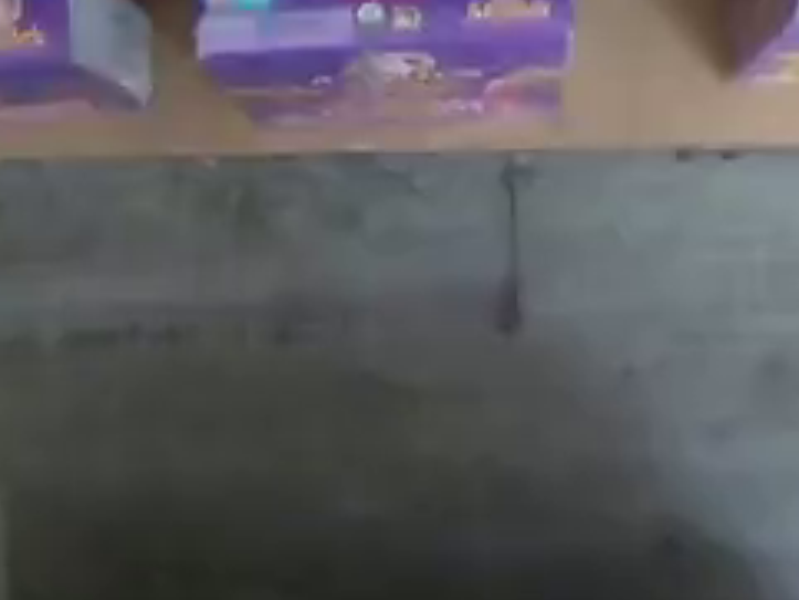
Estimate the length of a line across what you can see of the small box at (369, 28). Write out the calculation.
Actual size ≈ 13.7 cm
Edge pixels: (196, 40), (570, 16)
Apparent size = √((570 - 196)² + (40 - 16)²) = 375 px
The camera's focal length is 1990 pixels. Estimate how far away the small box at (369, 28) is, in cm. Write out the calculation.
Distance from the camera = focal length · actual size / apparent size = 1990 · 13.7 / 375 = 72.7 cm
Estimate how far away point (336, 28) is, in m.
0.733
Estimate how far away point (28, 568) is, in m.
0.970
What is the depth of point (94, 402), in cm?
98.4
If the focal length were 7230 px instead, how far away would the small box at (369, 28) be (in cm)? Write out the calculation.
Distance from the camera = focal length · actual size / apparent size = 7230 · 13.7 / 375 = 264.1 cm
